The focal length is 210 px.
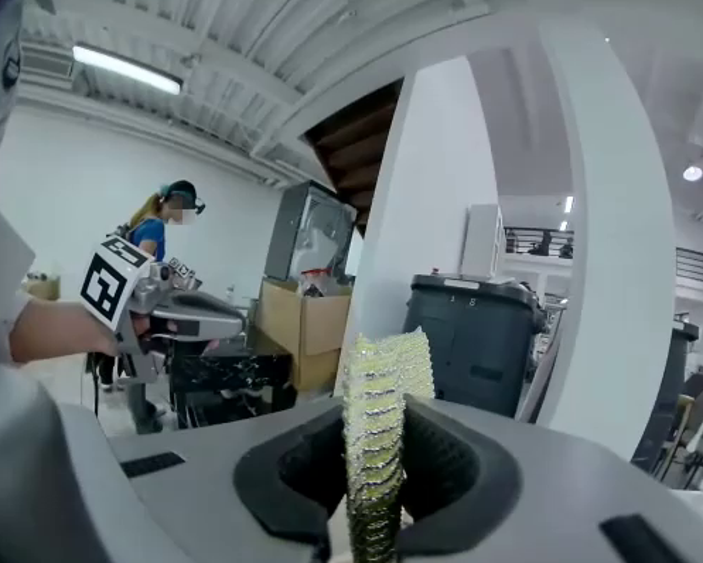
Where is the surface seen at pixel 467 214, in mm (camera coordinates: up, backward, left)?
(697, -1934, -1155)

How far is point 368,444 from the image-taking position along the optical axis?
77mm

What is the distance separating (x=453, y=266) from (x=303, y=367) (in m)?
1.470

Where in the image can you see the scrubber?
(382, 379)

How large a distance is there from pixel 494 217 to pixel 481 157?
115.1cm

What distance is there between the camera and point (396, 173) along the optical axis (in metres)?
1.067

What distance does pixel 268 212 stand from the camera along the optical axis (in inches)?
137.15

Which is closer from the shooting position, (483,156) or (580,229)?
(580,229)

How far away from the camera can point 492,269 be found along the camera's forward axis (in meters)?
1.710

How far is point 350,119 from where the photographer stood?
74.07 inches

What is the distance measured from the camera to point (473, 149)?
6.448 feet

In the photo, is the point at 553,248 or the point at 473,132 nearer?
the point at 473,132

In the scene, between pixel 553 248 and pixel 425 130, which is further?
pixel 553 248

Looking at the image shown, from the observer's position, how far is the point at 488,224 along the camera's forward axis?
5.651 feet

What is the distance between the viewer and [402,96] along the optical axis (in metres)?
1.135

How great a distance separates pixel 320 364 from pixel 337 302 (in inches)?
12.75

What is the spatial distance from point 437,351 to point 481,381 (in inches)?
8.21

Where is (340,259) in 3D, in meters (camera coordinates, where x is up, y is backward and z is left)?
(0.210, -2.067, 0.110)
